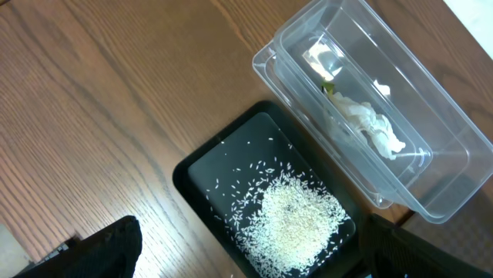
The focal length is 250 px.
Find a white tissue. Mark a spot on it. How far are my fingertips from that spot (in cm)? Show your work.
Where the fingertips would meet: pixel (245, 228), depth ~ 9.5 cm
White tissue: pixel (363, 119), depth ~ 35.7 cm
Ahead = object depth - fingertip depth = 35.7 - 9.5 = 26.2 cm
Right of the fingertips ~ 16.7 cm
Down from the fingertips ~ -6.3 cm
Straight-line distance = sqrt(ahead**2 + right**2 + down**2) = sqrt(26.2**2 + 16.7**2 + (-6.3)**2) = 31.7 cm
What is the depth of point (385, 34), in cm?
33.3
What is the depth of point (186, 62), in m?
0.403
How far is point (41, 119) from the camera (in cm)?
37.6
